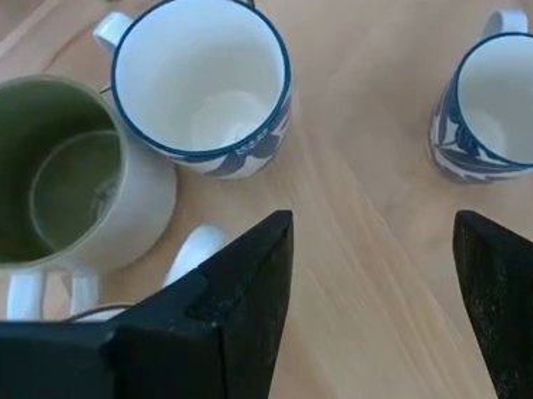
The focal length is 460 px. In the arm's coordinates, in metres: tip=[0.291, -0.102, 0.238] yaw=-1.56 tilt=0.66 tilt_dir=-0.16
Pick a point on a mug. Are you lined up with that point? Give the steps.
Mug: at (218, 33)
Going straight down, the gripper lands at: (306, 269)
Error right in the picture ≈ -0.056 m
Error up in the picture ≈ 0.119 m
Picture right, in the arm's axes = (cos(yaw), sin(yaw)) = (cos(-1.56), sin(-1.56)) = (0.011, -1.000)
Picture up, in the arm's axes = (-sin(yaw), cos(yaw)) = (1.000, 0.011)
Move = error right × picture right + error up × picture up = -0.056 × (0.011, -1.000) + 0.119 × (1.000, 0.011) = (0.118, 0.057) m
Target = tip + move = (0.291, -0.102) + (0.118, 0.057) = (0.409, -0.045) m
Distance to move = √(0.118² + 0.057²) = 0.131 m
Lined up (within 0.02 m)? 0.131 ≥ 0.02, so no
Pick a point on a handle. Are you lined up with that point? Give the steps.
Handle: at (506, 20)
Going straight down, the gripper lands at: (306, 269)
Error right in the picture ≈ 0.124 m
Error up in the picture ≈ 0.154 m
Picture right, in the arm's axes = (cos(yaw), sin(yaw)) = (cos(-1.56), sin(-1.56)) = (0.011, -1.000)
Picture up, in the arm's axes = (-sin(yaw), cos(yaw)) = (1.000, 0.011)
Move = error right × picture right + error up × picture up = 0.124 × (0.011, -1.000) + 0.154 × (1.000, 0.011) = (0.155, -0.122) m
Target = tip + move = (0.291, -0.102) + (0.155, -0.122) = (0.446, -0.224) m
Distance to move = √(0.155² + (-0.122)²) = 0.197 m
Lined up (within 0.02 m)? 0.197 ≥ 0.02, so no
